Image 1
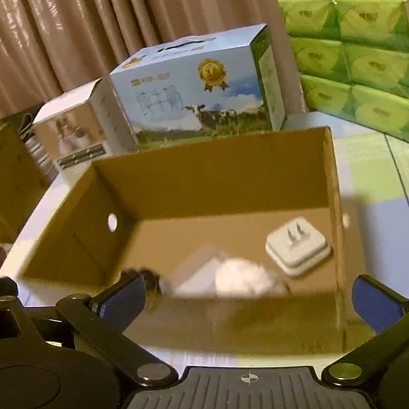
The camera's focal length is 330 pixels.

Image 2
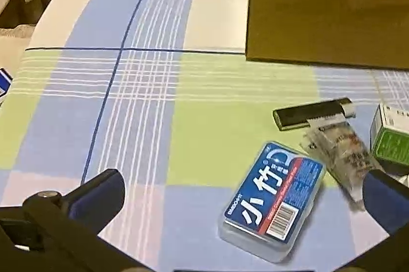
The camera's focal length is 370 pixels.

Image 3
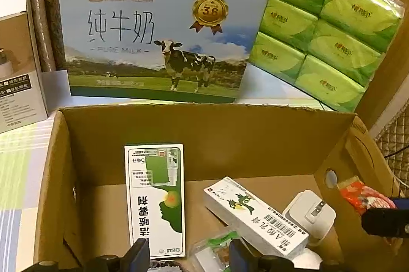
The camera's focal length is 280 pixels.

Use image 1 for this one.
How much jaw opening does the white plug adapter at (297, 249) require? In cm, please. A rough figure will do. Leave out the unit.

6

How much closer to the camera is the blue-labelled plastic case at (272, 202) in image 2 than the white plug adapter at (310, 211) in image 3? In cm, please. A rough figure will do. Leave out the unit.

8

